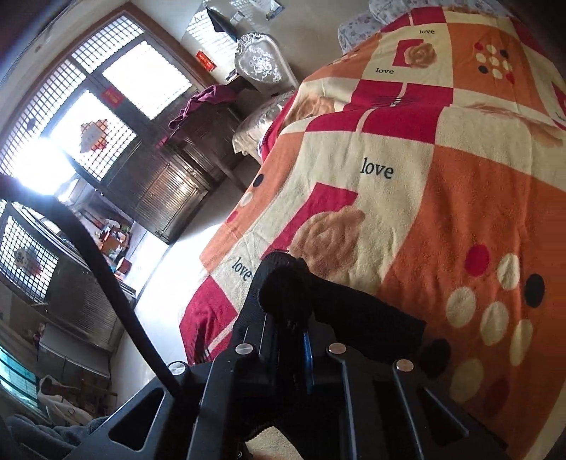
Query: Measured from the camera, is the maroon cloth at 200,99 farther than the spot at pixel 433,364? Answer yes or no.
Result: Yes.
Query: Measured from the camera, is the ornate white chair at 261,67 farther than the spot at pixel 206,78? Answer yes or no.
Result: No.
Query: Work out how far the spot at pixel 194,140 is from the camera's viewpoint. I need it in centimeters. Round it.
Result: It's 137 centimeters away.
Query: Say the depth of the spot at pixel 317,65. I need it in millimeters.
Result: About 1070 millimeters from the camera.
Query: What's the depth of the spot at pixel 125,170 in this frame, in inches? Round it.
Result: Looks like 68 inches.
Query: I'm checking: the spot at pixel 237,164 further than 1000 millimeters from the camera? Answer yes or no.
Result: Yes.
